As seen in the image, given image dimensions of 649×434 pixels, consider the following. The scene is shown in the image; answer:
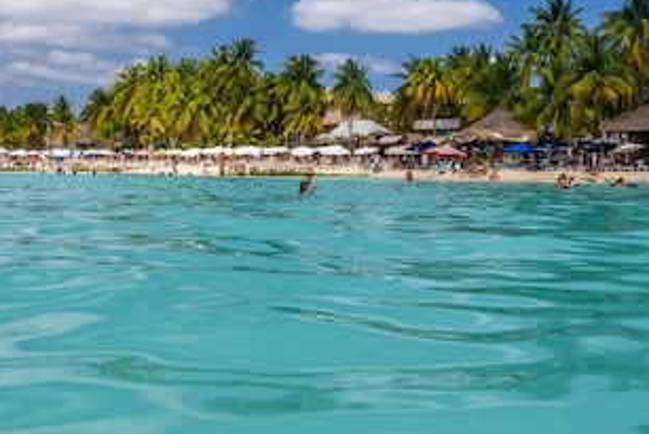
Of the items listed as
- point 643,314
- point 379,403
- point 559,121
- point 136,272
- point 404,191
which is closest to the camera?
point 379,403

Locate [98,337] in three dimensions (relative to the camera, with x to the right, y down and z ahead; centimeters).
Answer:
(-176, 93, 688)

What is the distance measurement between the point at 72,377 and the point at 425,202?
21.3m

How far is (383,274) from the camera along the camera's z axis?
10.4m

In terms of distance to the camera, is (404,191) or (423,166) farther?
(423,166)

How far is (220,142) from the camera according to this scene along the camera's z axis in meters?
71.9

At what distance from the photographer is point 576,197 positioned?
2817cm

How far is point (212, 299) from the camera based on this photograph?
856 centimetres

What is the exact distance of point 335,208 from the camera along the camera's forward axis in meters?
23.4

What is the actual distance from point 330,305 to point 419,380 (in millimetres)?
2790

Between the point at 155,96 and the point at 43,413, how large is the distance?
238 ft

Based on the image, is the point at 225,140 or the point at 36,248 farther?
the point at 225,140

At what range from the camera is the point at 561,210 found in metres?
22.1

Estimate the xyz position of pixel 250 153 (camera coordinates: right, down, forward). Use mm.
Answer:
(-4868, -4209, 57101)

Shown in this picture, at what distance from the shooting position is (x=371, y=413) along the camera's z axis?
482 cm

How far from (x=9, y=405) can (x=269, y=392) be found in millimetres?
1469

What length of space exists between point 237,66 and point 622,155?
1365 inches

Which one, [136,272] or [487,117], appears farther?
[487,117]

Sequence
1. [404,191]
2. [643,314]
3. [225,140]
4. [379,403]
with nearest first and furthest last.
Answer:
[379,403]
[643,314]
[404,191]
[225,140]

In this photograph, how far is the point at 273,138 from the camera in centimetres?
7065

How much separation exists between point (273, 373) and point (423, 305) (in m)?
2.74

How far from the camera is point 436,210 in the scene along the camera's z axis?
22443 millimetres

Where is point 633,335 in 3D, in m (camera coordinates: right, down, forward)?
(2.41, 0.92, 6.75)
